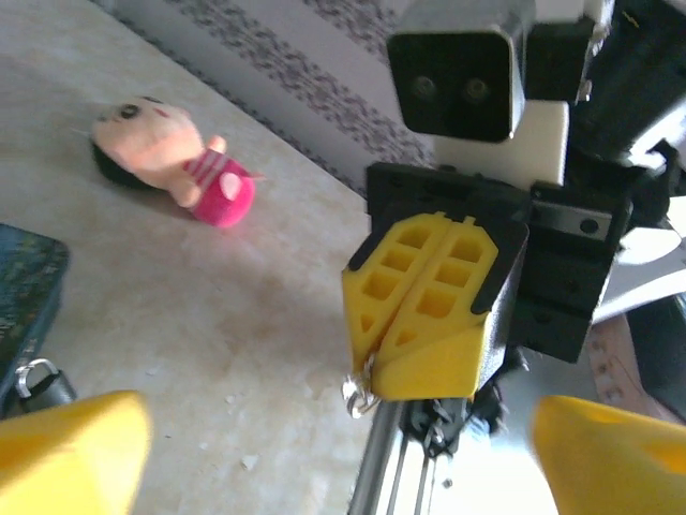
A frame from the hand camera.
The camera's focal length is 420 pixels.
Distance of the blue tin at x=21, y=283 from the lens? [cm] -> I'd estimate 28.6 centimeters.
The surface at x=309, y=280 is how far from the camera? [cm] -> Depth: 53.2 centimeters.
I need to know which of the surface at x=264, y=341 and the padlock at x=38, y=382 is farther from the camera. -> The surface at x=264, y=341 is further away.
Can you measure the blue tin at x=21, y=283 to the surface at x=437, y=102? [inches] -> 11.6 inches or so.
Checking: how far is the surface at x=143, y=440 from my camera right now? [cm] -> That's 9.5 centimeters.
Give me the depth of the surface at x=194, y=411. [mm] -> 367 millimeters.
